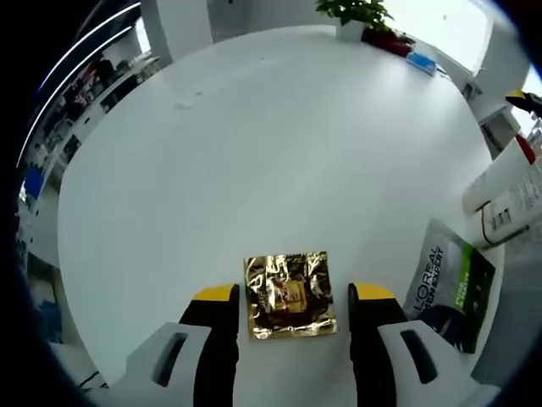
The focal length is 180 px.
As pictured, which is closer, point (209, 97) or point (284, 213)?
point (284, 213)

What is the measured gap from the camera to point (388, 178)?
158 millimetres

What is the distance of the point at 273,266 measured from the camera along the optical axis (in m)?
0.123

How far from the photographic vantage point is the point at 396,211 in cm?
14.3

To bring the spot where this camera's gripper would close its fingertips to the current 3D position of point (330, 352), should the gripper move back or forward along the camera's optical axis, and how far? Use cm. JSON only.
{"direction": "back", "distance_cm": 2.8}

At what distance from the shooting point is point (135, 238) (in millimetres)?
134

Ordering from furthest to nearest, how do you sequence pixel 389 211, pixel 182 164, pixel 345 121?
1. pixel 345 121
2. pixel 182 164
3. pixel 389 211

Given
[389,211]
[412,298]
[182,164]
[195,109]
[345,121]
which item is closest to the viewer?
[412,298]

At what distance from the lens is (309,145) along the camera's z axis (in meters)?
0.177

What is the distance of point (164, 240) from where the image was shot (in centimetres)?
13.4

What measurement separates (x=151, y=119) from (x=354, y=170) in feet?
1.155

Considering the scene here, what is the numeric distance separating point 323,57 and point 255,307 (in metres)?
0.522

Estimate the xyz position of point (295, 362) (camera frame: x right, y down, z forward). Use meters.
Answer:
(0.005, 0.110, 0.093)

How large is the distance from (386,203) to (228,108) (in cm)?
23.2

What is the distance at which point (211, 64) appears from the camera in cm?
34.3

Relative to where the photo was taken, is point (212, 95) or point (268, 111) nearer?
point (268, 111)

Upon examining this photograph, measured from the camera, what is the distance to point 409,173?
162 mm

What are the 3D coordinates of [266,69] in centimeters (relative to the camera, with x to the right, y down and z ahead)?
(-4.3, -28.1, 28.2)

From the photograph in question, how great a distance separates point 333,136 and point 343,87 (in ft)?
0.473

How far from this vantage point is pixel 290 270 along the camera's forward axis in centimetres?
12.2

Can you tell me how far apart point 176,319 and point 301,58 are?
51.2cm

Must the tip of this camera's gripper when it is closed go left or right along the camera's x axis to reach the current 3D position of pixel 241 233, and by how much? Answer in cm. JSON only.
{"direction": "left", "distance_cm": 3.4}

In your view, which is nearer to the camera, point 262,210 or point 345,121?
point 262,210

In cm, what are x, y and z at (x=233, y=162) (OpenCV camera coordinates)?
(-5.4, -4.6, 16.9)

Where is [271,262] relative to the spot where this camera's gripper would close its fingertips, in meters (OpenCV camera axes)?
(-0.009, -0.012, 0.001)

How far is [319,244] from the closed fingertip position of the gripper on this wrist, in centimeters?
3.6
